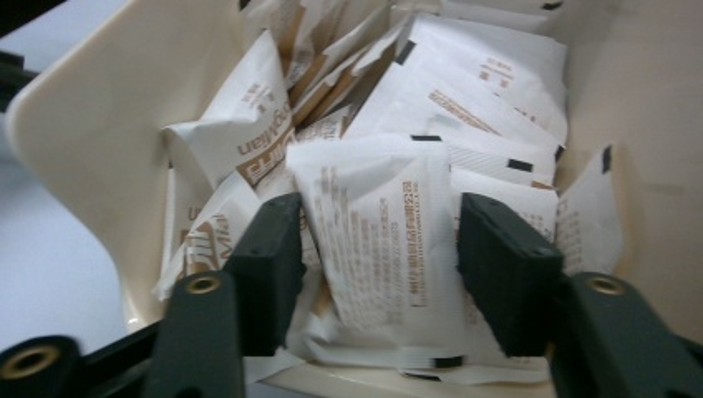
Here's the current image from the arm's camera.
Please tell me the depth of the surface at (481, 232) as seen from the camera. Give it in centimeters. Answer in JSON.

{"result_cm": 8.0}

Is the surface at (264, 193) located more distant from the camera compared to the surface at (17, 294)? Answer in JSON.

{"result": false}

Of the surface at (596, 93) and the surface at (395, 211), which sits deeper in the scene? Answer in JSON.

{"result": "surface at (596, 93)"}

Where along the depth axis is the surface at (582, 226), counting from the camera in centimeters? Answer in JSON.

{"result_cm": 10.1}

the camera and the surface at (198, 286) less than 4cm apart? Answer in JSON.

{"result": false}

